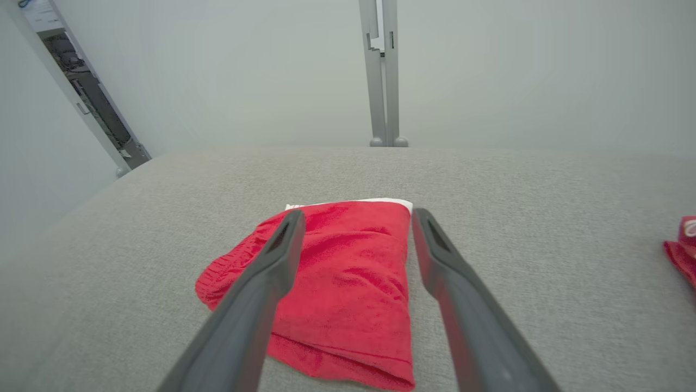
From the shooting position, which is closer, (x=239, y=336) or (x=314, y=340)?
(x=239, y=336)

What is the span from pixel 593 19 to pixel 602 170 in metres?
0.361

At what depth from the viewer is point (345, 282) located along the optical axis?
19.9 cm

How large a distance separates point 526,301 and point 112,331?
1.268 feet

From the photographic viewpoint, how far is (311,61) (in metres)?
0.688

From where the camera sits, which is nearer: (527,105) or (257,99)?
(527,105)

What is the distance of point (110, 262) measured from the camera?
325 mm

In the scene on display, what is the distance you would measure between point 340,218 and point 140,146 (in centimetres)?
120.2

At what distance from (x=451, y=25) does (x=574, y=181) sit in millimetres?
420

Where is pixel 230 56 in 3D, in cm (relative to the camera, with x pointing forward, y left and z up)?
(74.2, 32.5, 39.0)

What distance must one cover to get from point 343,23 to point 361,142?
31.0 centimetres

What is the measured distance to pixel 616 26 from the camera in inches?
18.67

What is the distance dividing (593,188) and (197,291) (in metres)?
0.435

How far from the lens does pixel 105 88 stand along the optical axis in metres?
0.941

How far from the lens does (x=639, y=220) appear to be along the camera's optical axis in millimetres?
263

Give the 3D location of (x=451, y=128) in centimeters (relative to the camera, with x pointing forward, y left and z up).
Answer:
(69.8, -27.5, 17.4)

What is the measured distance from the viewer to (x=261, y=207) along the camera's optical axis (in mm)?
358

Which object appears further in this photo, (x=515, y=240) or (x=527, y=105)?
(x=527, y=105)

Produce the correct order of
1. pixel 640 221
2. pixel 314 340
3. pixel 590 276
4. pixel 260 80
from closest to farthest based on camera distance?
pixel 314 340
pixel 590 276
pixel 640 221
pixel 260 80

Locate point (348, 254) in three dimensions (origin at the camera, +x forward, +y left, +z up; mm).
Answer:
(212, -2, -47)

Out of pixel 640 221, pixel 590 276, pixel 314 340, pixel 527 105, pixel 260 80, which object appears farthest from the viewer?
pixel 260 80

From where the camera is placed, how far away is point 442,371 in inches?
7.45

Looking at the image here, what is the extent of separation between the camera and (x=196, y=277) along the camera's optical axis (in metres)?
0.285
